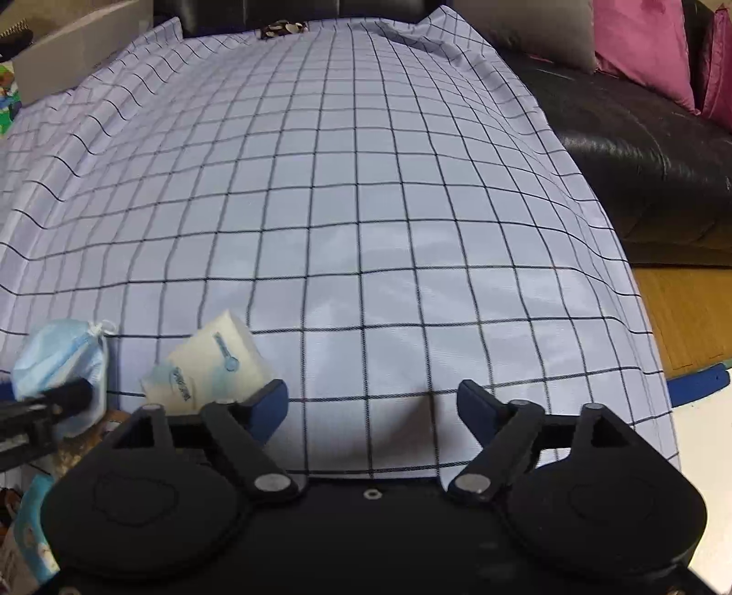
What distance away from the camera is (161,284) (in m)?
0.190

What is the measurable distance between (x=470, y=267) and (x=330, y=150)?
146 mm

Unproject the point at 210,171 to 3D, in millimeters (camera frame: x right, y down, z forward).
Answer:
(-134, -106, 240)

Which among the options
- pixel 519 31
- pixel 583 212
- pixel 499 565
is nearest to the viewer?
pixel 499 565

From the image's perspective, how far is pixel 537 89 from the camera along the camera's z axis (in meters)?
0.411

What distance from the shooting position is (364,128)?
0.271 m

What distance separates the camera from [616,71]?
0.531 meters

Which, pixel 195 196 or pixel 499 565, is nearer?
pixel 499 565

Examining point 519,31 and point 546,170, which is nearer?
point 546,170

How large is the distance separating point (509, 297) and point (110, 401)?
0.826ft

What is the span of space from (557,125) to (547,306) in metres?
0.318

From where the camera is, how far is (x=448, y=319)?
0.181m

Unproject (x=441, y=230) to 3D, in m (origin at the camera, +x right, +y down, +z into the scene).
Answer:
(0.042, -0.046, 0.213)

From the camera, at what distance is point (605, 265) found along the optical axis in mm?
256

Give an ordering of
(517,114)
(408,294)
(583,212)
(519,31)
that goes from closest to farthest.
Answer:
(408,294) < (583,212) < (517,114) < (519,31)

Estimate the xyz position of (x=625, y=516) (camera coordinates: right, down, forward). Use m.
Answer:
(0.043, 0.037, 0.038)

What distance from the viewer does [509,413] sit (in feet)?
0.304

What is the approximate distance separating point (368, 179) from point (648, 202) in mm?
479

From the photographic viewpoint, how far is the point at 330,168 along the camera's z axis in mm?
241

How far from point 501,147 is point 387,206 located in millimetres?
159

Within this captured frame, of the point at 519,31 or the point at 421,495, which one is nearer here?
the point at 421,495

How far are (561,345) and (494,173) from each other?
153mm

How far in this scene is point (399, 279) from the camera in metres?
0.193
